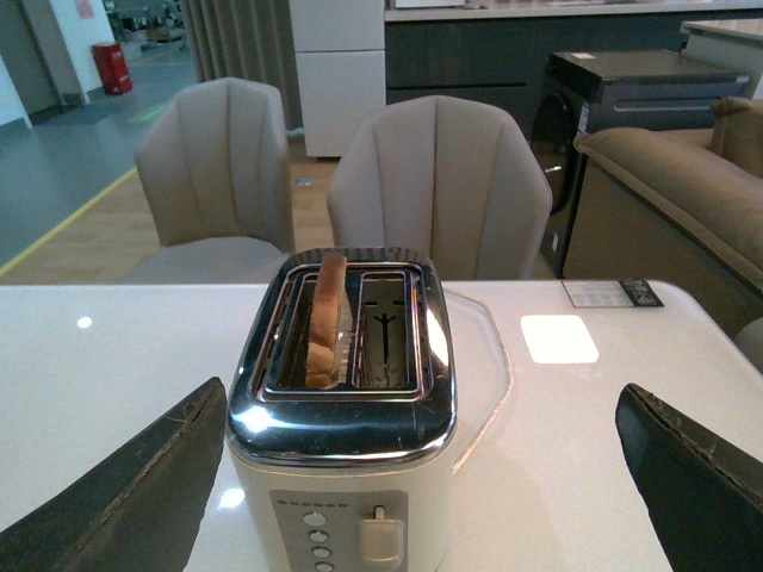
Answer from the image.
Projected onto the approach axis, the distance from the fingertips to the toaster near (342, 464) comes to 11 cm.
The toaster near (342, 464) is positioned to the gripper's left.
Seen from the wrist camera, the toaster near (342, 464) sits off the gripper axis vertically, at 15 cm down.
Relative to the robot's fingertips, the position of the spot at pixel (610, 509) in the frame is lower.
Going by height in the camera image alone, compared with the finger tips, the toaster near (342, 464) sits lower.
